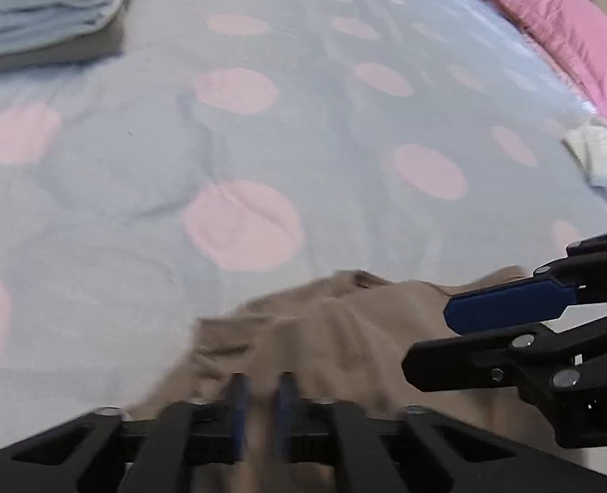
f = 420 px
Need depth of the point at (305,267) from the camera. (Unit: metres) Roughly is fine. 0.25 metres
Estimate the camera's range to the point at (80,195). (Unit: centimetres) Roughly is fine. 23 centimetres
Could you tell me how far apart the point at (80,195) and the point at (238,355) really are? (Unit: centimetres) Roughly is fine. 15 centimetres
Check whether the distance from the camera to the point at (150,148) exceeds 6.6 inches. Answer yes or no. yes
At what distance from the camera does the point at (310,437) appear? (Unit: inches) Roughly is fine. 4 inches
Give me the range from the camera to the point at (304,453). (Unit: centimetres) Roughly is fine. 10 centimetres
